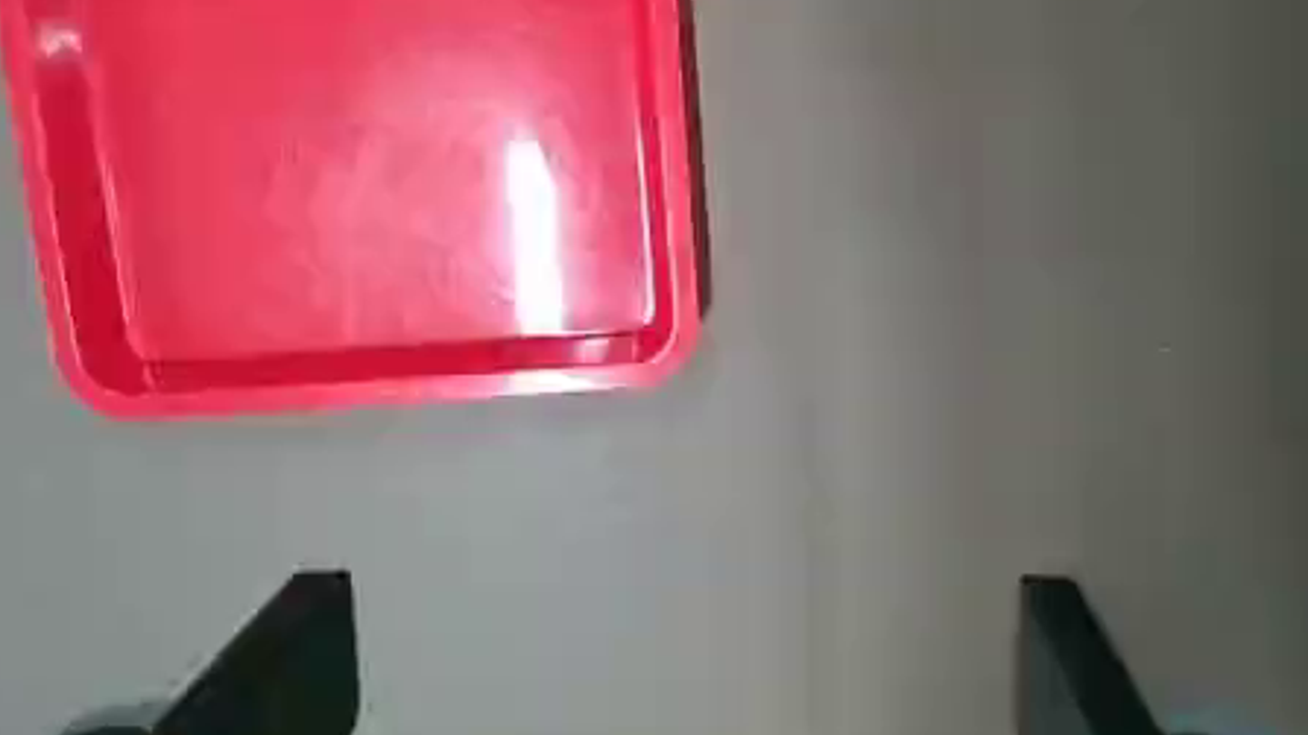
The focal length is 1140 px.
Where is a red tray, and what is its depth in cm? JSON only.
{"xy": [355, 130], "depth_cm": 57.8}
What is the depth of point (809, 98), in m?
0.587
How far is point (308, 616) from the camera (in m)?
0.127
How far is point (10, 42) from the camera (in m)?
0.533
